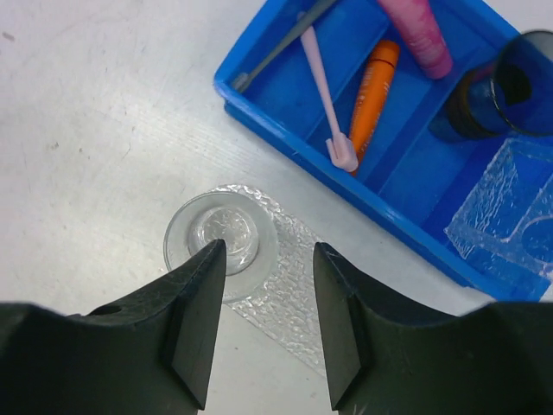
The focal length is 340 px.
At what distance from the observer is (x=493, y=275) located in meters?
0.321

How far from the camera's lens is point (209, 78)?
1.141ft

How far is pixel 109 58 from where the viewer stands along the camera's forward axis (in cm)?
33.7

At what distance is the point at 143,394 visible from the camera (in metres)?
0.062

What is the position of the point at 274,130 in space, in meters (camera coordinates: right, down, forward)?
(0.000, -0.061, 0.275)

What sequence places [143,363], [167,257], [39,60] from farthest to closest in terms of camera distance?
[39,60] > [167,257] > [143,363]

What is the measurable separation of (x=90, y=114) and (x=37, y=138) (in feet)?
0.187

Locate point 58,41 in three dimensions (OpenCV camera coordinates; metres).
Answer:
(-0.214, -0.163, 0.332)

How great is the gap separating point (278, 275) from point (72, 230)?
0.217 meters

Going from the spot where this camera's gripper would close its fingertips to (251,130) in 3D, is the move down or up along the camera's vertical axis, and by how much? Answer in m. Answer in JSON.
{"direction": "up", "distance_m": 0.097}

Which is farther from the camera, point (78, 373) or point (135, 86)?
point (135, 86)

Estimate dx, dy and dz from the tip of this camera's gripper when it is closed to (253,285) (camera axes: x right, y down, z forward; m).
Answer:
(-0.014, 0.043, 0.116)

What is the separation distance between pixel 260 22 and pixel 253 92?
0.279ft

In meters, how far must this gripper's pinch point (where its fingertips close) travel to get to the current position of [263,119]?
0.151

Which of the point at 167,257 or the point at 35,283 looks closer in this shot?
the point at 167,257

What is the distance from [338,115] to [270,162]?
8.7 centimetres

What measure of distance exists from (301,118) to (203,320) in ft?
0.946

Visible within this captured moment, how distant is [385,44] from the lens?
1.098ft

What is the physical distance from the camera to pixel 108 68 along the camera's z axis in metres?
0.338

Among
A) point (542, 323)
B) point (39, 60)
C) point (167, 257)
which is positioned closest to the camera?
point (542, 323)

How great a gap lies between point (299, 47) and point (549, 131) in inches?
9.28

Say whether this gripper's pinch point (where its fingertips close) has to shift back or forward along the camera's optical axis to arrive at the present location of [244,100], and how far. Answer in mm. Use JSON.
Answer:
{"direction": "forward", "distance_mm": 122}

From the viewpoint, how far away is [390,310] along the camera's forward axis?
7.4 cm

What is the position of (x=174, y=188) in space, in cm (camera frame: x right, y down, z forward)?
(-10.3, -1.8, 35.1)

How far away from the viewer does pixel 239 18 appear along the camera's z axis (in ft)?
1.139

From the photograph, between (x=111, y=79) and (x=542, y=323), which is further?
(x=111, y=79)

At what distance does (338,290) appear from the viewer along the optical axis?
0.092 meters
